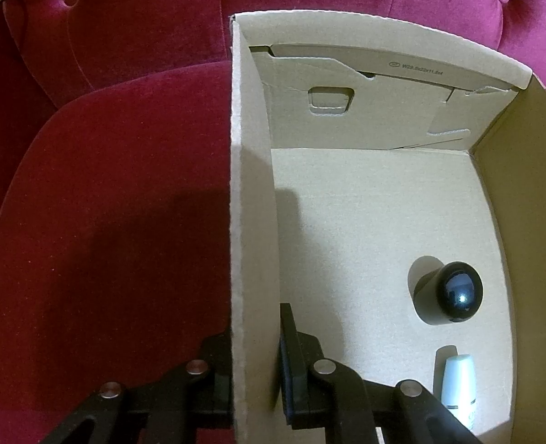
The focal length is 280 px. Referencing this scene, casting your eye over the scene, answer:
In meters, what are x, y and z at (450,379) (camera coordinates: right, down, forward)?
(0.119, 0.101, 0.138)

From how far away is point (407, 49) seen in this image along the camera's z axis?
0.421 ft

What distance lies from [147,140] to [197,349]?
18.7 centimetres

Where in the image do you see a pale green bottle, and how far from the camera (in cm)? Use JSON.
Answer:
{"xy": [459, 384], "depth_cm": 13.1}

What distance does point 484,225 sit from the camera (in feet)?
0.632

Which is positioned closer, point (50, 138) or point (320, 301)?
point (320, 301)

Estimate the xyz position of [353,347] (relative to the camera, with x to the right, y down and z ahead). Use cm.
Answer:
(5.2, 7.8, 16.1)

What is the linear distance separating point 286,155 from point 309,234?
66mm

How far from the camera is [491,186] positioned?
197 millimetres

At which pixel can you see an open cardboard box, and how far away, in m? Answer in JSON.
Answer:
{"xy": [252, 198], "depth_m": 0.089}

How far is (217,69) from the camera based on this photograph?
0.919 ft

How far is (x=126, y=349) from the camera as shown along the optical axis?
157 mm

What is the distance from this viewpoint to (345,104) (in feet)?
0.579

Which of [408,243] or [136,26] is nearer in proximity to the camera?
[408,243]

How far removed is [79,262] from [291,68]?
20.7cm

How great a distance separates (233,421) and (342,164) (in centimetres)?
19.2

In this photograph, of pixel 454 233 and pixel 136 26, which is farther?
pixel 136 26

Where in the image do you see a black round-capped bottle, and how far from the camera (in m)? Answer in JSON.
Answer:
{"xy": [447, 292], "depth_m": 0.139}

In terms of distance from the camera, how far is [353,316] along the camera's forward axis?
16.8 centimetres

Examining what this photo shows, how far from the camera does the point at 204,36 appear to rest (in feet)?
0.858
